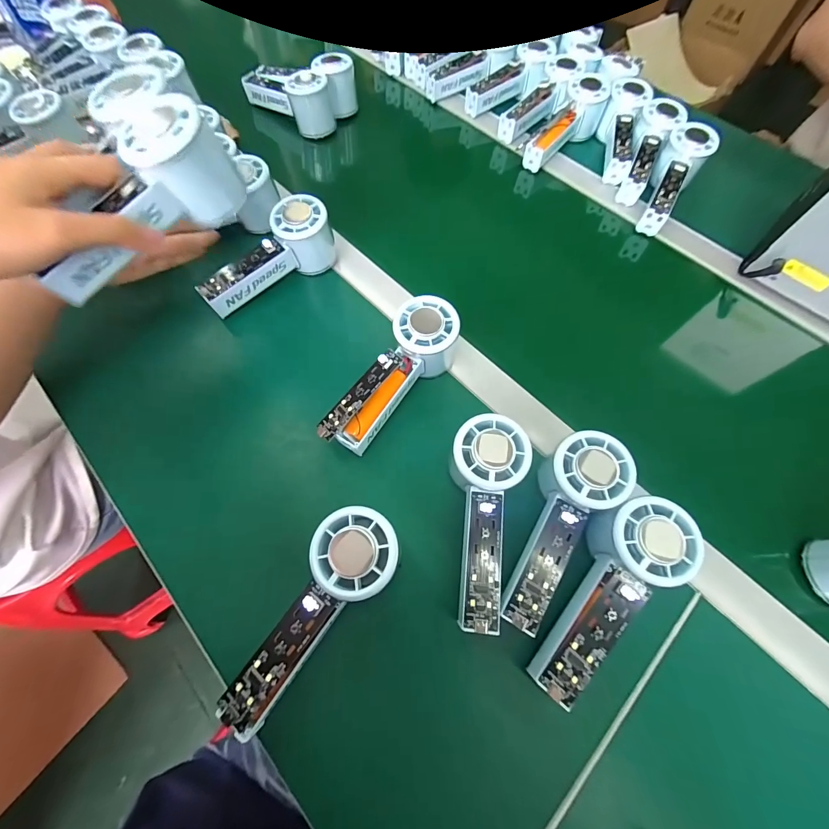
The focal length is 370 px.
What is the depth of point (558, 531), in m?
0.257
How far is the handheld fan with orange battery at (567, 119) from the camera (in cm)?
52.6
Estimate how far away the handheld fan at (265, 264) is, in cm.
38.2
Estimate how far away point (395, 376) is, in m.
0.300
